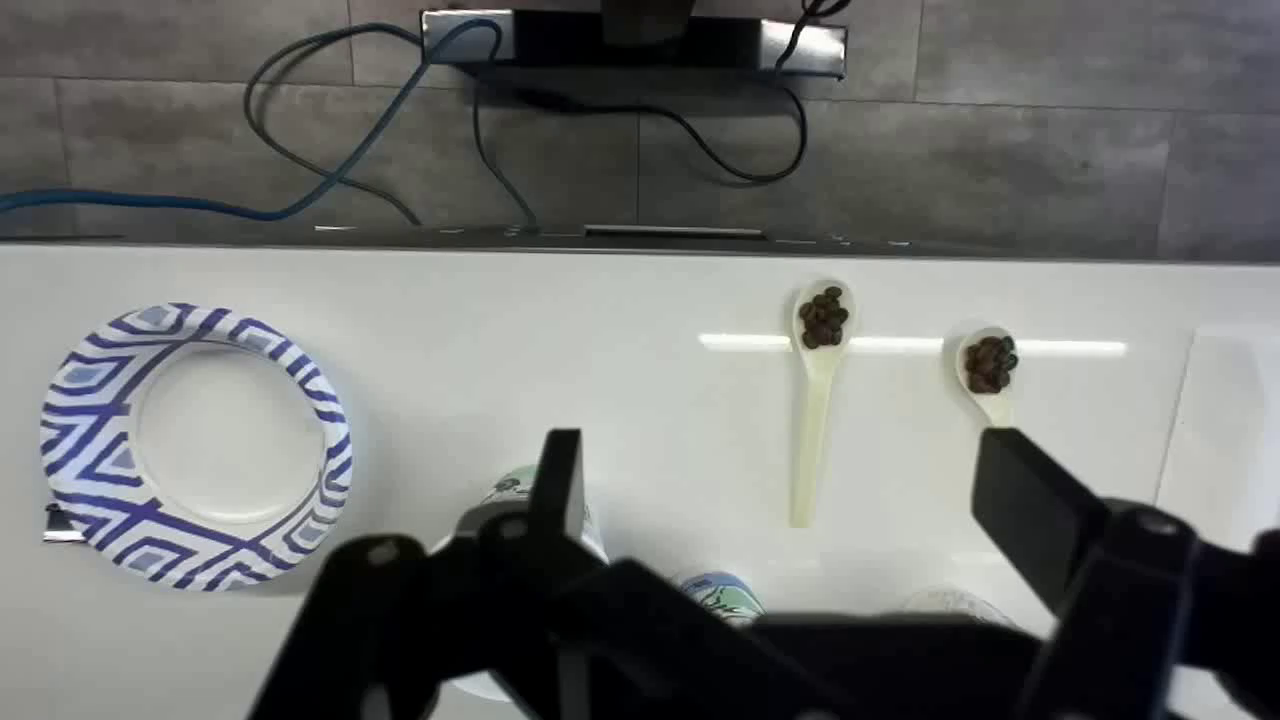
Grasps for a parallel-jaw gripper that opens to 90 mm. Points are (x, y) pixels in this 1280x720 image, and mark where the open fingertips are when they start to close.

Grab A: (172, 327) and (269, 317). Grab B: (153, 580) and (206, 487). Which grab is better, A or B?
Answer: B

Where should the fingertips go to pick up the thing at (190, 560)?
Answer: [[279, 486], [368, 521]]

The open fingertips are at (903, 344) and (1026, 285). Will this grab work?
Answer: No

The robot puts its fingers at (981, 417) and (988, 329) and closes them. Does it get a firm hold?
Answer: No

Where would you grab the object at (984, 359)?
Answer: [[944, 393], [1025, 346]]

